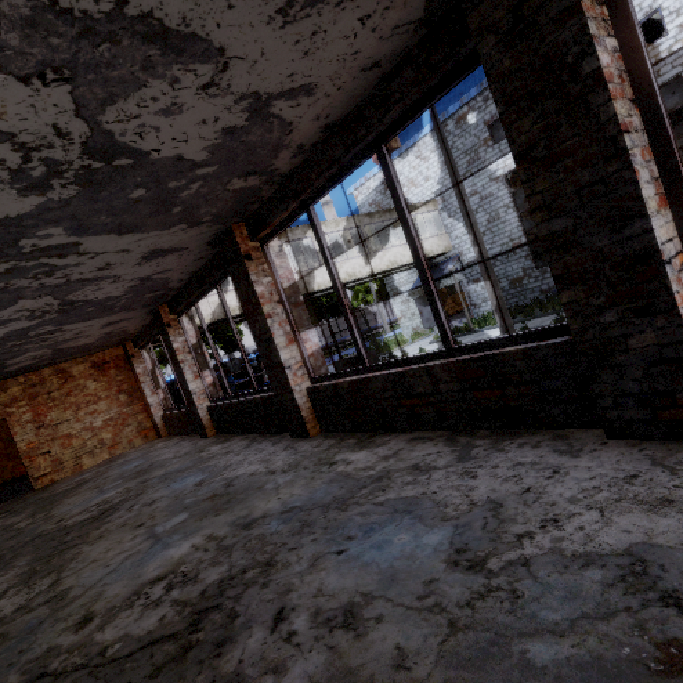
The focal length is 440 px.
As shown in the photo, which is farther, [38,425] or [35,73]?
[38,425]

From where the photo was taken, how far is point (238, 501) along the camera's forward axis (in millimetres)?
4525

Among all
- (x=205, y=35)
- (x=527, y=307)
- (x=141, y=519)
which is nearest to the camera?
(x=205, y=35)

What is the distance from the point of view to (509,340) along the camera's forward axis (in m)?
3.84

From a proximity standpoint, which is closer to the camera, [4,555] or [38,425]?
[4,555]

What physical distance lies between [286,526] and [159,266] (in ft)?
15.9

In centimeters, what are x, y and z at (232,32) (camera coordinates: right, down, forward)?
(-65, -182, 266)

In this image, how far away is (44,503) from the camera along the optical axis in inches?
342

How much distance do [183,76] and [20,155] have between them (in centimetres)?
125

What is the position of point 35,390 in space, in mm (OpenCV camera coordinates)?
(-8910, 1434, 12164)

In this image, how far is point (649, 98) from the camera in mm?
2744

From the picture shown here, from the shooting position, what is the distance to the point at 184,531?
4.15 meters

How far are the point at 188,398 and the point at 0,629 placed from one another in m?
6.89

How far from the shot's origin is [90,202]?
12.9 feet

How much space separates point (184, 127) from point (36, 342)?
24.5ft

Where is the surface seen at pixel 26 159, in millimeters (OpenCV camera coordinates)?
(-2200, -1264, 2995)

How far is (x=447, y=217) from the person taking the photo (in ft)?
87.7

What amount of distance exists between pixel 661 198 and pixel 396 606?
2721 mm

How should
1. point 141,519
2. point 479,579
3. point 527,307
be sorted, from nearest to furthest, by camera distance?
point 479,579 < point 141,519 < point 527,307

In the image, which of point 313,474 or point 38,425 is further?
point 38,425

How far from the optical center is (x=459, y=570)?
7.31ft

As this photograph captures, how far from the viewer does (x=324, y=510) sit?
11.6 ft

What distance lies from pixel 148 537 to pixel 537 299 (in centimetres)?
2313
